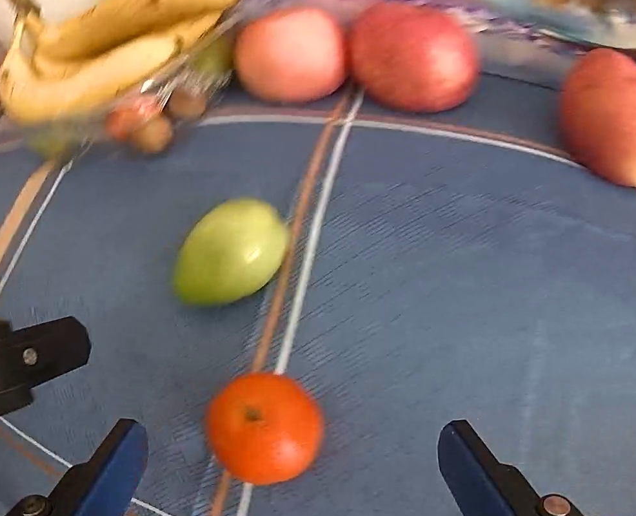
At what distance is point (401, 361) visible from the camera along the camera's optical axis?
0.15 m

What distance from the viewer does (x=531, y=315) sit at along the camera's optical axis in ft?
0.49

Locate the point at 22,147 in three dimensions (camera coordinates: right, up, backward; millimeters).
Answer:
(-282, 122, -298)

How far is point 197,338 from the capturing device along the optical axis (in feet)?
0.55

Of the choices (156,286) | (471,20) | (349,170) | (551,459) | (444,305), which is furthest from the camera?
(471,20)

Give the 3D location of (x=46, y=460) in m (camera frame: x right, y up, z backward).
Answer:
(-0.131, -0.093, -0.139)

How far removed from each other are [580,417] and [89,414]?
0.708 ft

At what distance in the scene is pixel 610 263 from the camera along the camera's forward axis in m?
0.16

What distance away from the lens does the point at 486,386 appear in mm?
139

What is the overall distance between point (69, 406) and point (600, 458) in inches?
9.45

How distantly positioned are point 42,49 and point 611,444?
1.412 ft

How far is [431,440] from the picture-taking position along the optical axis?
0.13m

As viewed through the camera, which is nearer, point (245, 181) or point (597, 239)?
point (597, 239)

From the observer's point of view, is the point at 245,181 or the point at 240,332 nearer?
the point at 240,332

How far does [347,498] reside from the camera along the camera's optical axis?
0.12 metres

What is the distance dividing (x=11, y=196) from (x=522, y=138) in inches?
14.88

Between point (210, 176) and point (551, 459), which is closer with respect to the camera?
point (551, 459)

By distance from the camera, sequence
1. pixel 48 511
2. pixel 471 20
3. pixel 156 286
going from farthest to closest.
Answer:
pixel 471 20, pixel 156 286, pixel 48 511

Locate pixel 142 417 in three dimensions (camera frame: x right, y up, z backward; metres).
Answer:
(-0.075, -0.067, -0.148)

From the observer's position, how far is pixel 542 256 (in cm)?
16.4

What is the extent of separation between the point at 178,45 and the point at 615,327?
0.28 m

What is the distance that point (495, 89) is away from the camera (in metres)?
0.24

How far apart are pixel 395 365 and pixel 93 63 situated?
251 millimetres
